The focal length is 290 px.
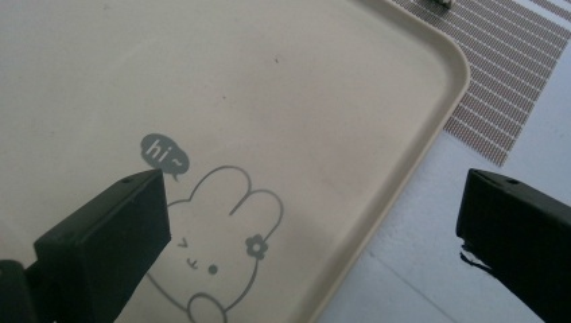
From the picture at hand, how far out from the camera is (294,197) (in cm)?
16.1

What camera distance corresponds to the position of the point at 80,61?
182mm

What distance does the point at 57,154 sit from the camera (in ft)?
0.52

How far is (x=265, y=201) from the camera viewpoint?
158 mm

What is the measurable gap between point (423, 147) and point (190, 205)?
134mm

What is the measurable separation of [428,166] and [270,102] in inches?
4.11

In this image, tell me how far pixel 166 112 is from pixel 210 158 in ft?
0.13

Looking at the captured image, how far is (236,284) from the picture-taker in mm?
142

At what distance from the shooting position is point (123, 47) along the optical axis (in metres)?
0.19

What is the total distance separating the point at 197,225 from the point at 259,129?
0.210 feet

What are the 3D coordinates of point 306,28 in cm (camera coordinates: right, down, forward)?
(1.5, -9.3, 20.6)

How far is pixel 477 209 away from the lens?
85 mm

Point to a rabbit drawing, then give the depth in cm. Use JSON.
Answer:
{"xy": [222, 242], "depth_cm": 14.9}

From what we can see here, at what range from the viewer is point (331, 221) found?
157 mm

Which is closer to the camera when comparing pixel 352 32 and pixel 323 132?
pixel 323 132

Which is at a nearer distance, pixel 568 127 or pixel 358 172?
pixel 358 172

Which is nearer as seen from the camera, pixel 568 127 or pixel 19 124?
pixel 19 124

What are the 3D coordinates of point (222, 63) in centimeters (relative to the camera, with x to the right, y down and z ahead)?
(-4.0, -6.3, 19.0)
